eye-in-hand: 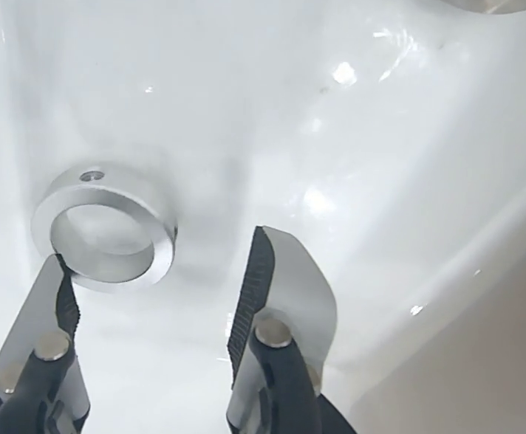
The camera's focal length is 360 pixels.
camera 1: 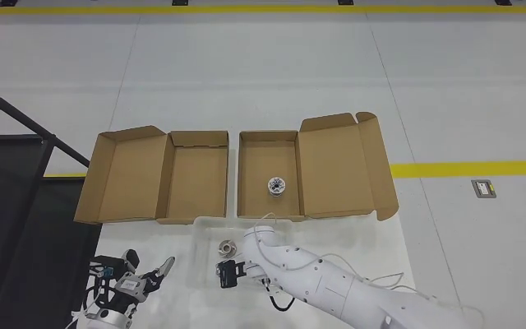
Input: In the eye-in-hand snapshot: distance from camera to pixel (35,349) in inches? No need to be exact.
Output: approximately 3 inches
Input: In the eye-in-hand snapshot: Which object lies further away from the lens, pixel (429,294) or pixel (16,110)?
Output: pixel (429,294)
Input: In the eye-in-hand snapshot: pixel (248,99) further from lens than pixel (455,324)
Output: nope
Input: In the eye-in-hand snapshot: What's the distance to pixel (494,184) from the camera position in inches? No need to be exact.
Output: approximately 5 inches
